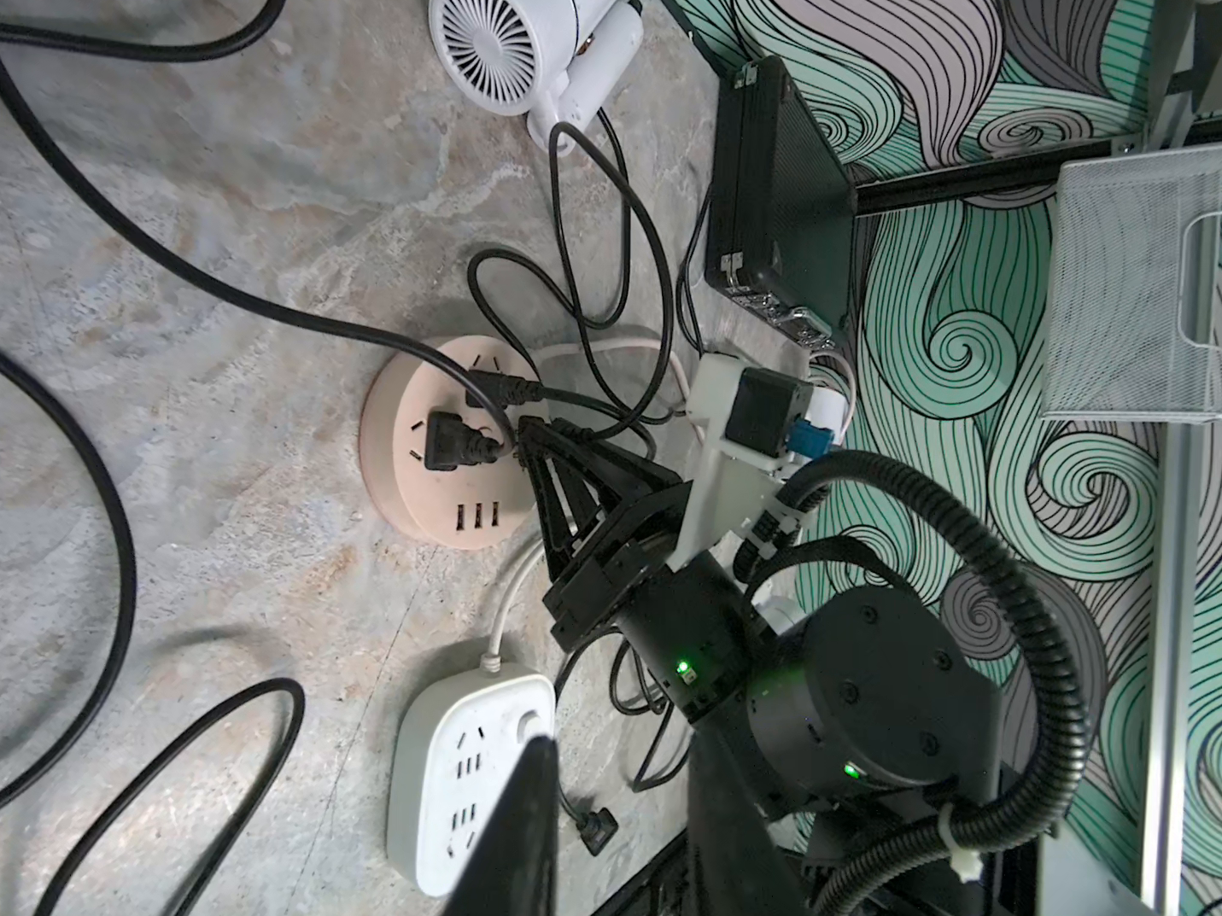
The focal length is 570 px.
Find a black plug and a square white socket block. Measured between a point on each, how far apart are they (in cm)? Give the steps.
Black plug: pixel (455, 446), depth ≈ 29.3 cm
Square white socket block: pixel (472, 720), depth ≈ 31.2 cm
Gap in the image plane ≈ 14.0 cm
Depth gap = 31.2 - 29.3 = 1.9 cm
Total distance = √(gap in the image plane² + depth gap²) = √(14.0² + 1.9²) = 14.1 cm
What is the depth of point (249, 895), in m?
0.252
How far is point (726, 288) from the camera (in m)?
0.558
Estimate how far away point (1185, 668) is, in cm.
60.3
